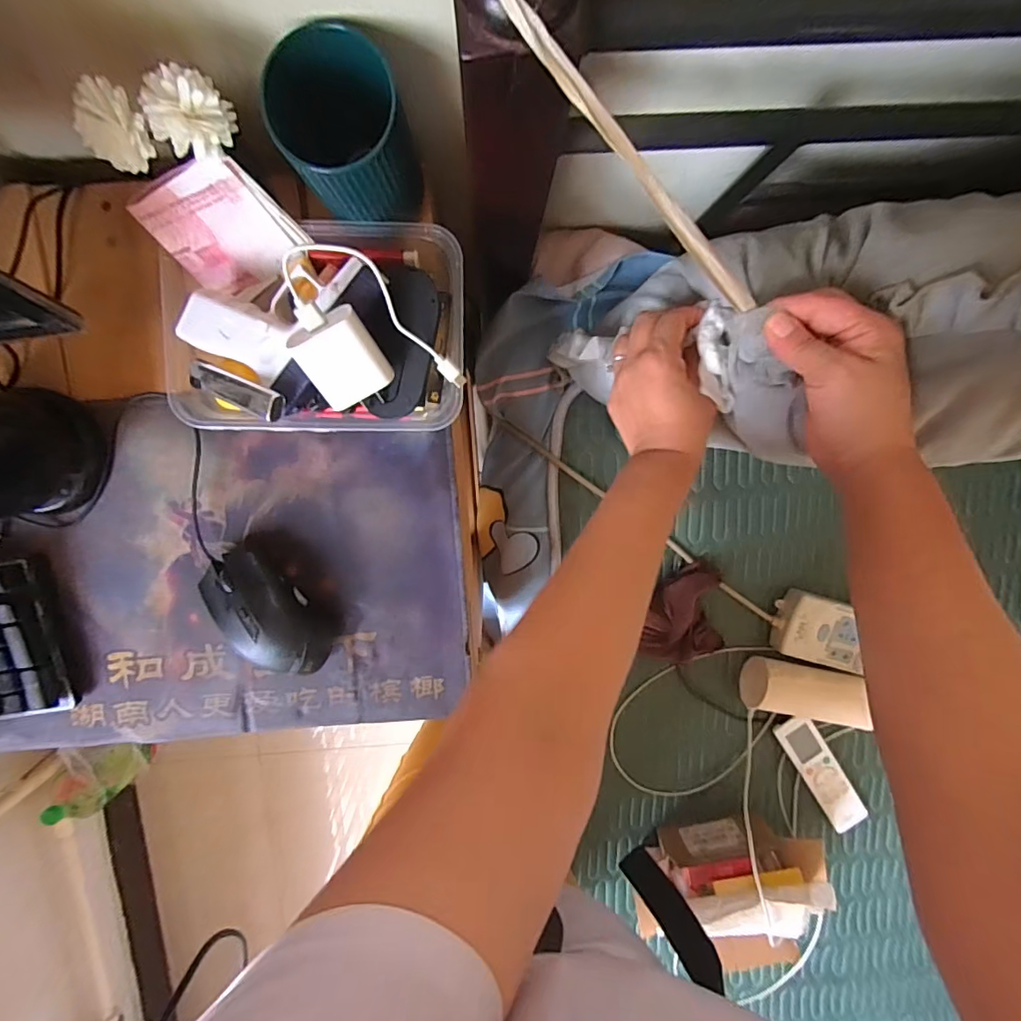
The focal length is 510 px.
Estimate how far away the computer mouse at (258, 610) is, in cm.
41.0
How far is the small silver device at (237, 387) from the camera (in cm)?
35.9
